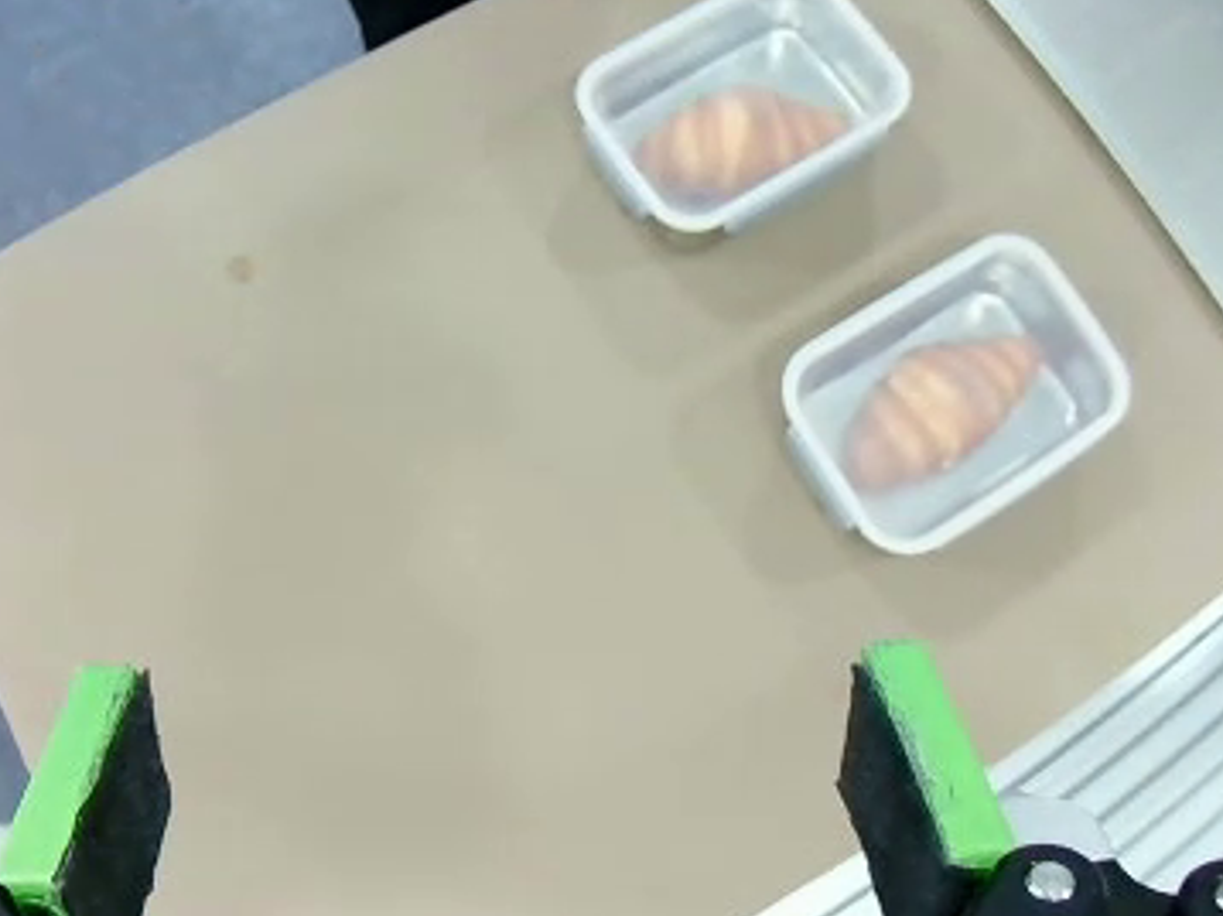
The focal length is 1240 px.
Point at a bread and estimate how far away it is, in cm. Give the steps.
Location: (951, 394)
Edges: (895, 364), (978, 447)
Size in the image = √((978 − 895)² + (447 − 364)²) = 117 px
Real size ≈ 6.9 cm
Depth = focal length × real size ÷ size in the image = 1240 × 6.9 ÷ 117 = 73.1 cm
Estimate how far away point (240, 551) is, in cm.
72.4
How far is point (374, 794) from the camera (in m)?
0.672
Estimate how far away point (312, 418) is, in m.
0.745
